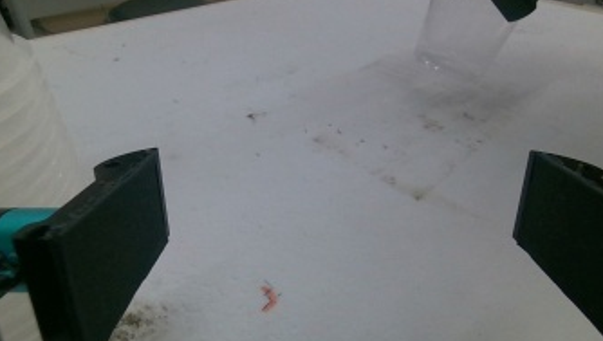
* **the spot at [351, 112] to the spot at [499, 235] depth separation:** 0.087 m
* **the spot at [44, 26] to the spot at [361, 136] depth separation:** 1.354 m
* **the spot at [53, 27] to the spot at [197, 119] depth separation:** 1.368 m
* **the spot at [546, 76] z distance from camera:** 0.322 m
